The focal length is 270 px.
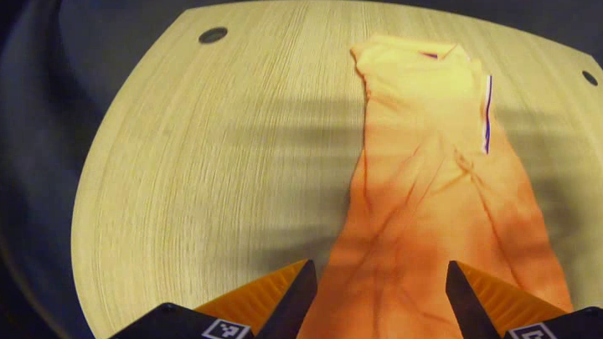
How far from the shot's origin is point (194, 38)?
1.484 ft

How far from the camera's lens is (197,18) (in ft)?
1.595

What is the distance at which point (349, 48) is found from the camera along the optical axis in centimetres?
38.7

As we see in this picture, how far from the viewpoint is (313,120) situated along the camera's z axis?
31.8cm

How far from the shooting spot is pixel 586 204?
198 mm

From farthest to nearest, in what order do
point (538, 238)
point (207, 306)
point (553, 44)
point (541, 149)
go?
point (553, 44) > point (541, 149) > point (538, 238) > point (207, 306)

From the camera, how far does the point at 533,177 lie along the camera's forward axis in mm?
235

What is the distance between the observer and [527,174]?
0.238m

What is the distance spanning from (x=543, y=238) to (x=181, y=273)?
1.284ft

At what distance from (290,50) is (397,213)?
0.327 m

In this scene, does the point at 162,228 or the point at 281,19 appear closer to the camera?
the point at 162,228

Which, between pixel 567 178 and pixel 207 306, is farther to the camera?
pixel 567 178

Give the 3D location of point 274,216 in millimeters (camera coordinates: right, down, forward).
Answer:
(-29, 52, 263)

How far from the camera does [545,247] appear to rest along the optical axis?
189 millimetres

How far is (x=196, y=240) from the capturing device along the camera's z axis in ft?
0.848

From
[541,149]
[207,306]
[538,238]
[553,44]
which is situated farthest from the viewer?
[553,44]

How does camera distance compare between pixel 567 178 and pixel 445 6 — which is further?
pixel 445 6

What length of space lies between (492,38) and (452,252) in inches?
19.73

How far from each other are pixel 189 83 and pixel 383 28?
1.158ft

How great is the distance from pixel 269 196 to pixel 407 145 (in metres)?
0.161

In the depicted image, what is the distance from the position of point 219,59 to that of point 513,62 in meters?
0.539

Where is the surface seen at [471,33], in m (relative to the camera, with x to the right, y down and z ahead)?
(0.324, -0.319, 0.395)

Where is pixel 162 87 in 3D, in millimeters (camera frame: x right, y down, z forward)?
(-246, -145, 392)
